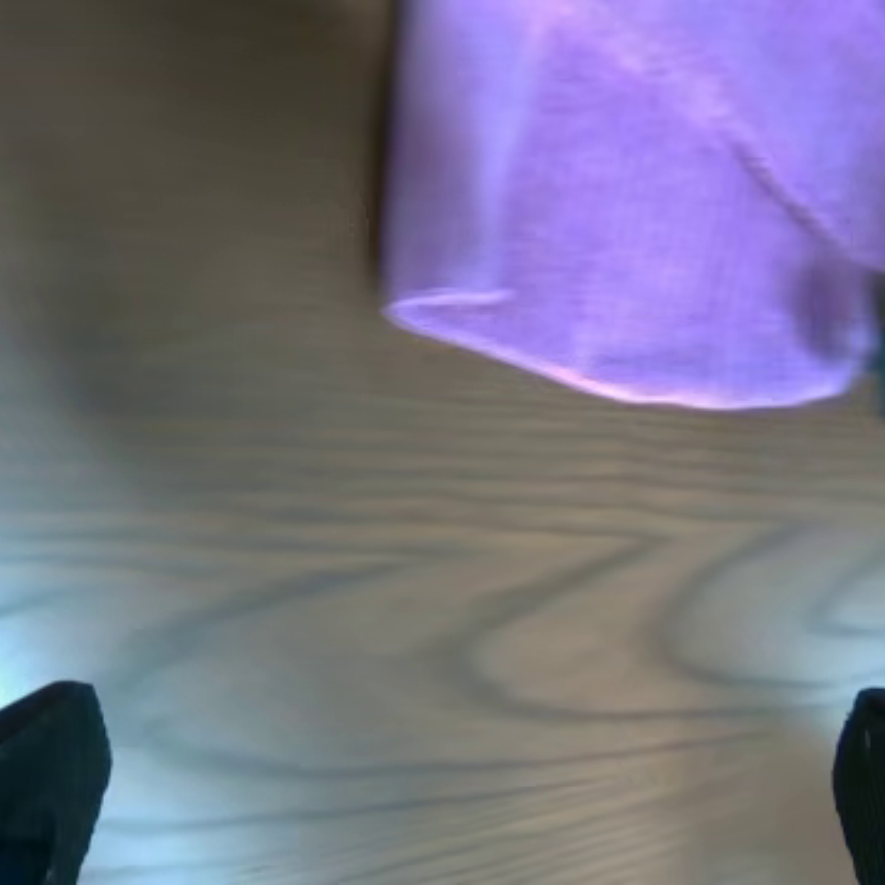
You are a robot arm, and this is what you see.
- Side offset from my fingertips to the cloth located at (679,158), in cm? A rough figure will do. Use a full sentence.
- The TCP must translate sideways to align with the cloth located at (679,158), by 9 centimeters right.
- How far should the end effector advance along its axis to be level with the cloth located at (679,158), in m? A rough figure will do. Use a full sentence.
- The fingertips would draw even with the cloth located at (679,158) after a forward move of 0.27 meters.
